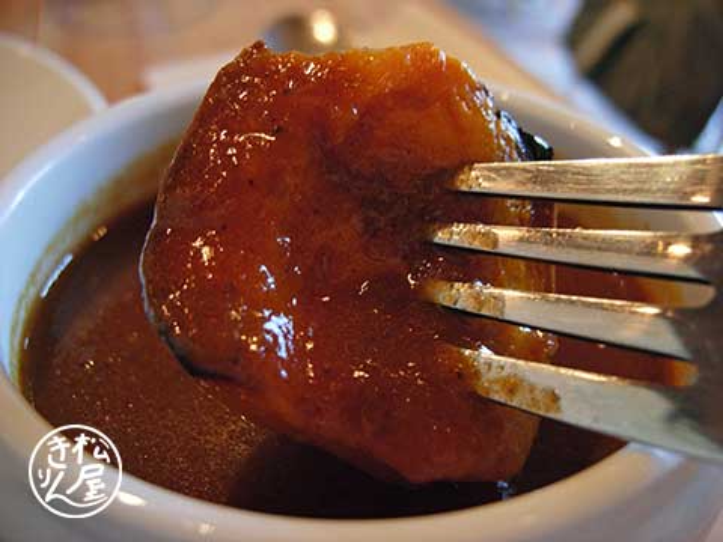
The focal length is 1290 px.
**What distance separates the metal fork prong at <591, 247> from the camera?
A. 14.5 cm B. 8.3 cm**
A

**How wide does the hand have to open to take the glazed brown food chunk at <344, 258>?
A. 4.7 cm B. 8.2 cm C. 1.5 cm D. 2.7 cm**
A

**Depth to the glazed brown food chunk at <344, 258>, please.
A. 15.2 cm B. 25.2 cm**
A

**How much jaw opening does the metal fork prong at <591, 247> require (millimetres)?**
4 mm.

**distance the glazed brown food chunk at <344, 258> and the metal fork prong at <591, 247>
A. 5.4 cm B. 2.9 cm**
B

